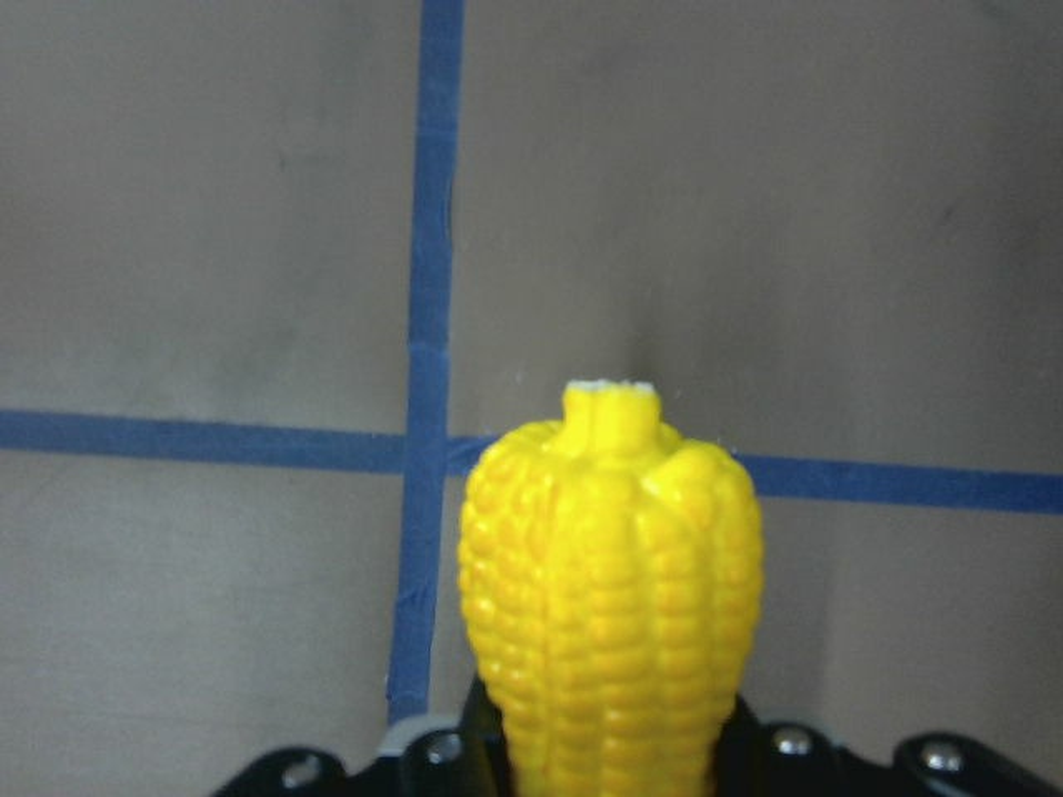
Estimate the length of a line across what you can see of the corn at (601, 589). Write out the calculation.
Actual size ≈ 4.9 cm
Edges: (460, 589), (759, 589)
Apparent size = 759 − 460 = 299 px
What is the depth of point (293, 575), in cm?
19.1
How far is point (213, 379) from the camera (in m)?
0.187
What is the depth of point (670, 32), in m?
0.180
